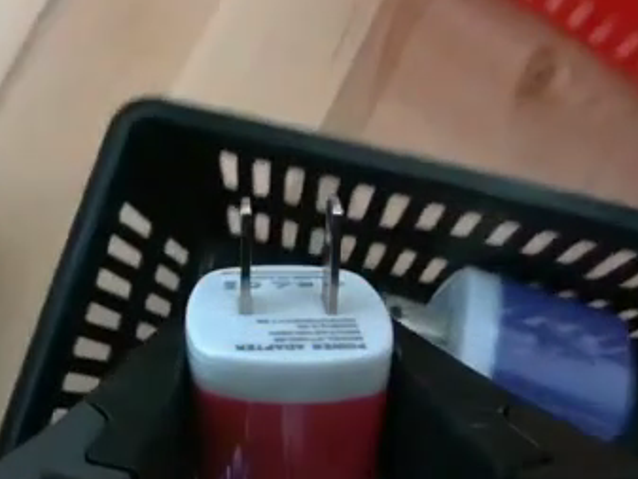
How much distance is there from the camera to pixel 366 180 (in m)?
0.116

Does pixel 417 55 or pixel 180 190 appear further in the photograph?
pixel 417 55

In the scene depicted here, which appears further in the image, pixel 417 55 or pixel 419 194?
pixel 417 55

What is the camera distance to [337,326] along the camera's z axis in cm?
8.7

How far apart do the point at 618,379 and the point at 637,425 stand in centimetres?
3.4

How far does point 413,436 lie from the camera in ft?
0.275

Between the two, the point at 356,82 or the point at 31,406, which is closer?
the point at 31,406

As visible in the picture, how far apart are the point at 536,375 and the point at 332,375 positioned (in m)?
0.061

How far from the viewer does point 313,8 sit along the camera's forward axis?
180 millimetres

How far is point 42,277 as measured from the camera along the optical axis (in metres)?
0.158

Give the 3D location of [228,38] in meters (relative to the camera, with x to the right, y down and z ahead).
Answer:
(-0.027, -0.059, 0.177)

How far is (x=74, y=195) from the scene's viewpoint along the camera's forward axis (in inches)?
6.45

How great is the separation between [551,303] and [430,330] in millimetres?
24

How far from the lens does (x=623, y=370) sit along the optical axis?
12.8 centimetres

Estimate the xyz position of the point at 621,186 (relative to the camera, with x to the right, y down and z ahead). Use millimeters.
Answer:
(77, -14, 170)

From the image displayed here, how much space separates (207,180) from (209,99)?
0.051m

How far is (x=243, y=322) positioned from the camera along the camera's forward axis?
0.086 meters

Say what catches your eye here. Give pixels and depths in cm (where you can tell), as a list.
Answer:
- prongs (332, 256)
- power adapter (288, 392): 8.0 cm
- black tray (373, 175): 11.4 cm
